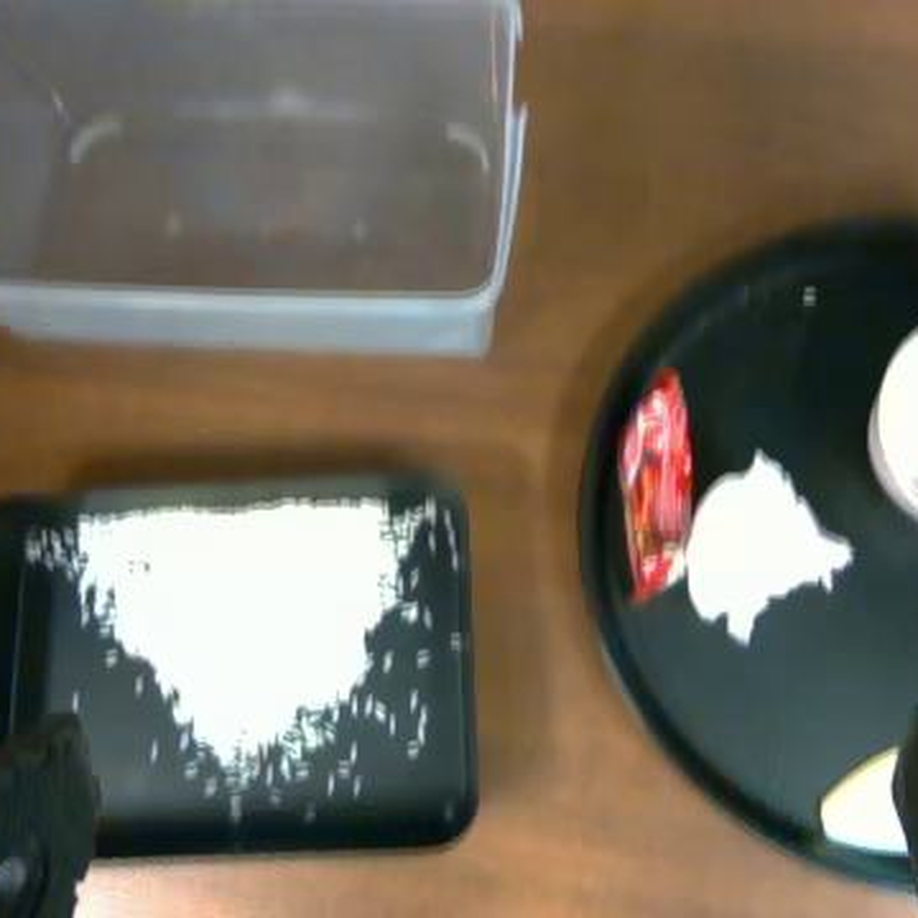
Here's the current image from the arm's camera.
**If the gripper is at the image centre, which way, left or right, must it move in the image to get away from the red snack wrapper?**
left

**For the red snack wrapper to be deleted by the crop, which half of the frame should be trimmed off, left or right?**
right

